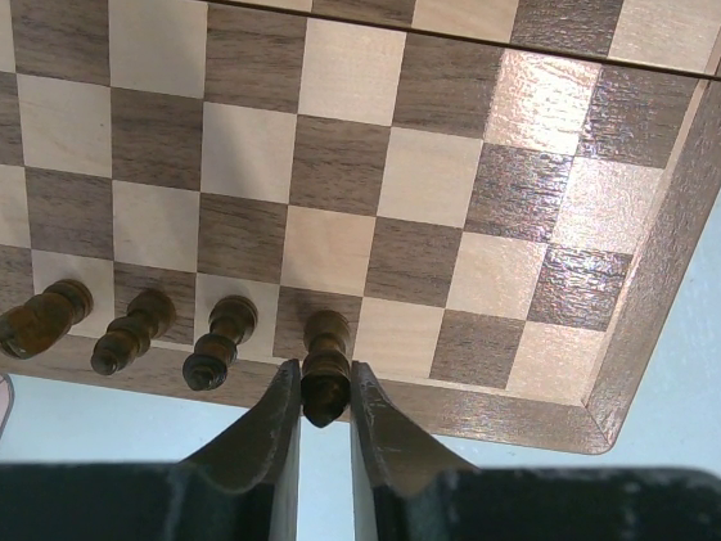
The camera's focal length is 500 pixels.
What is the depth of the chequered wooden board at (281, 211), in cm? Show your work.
Physical size ≈ 11.9 cm
Edges: (258, 360), (311, 18)
Size in pixels = √((311 - 258)² + (360 - 18)²) = 346 px
Distance = focal length · physical size / size in pixels = 500 · 11.9 / 346 = 17.2 cm
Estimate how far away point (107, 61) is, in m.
0.157
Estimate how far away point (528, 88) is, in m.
0.156
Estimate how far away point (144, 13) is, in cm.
15.2
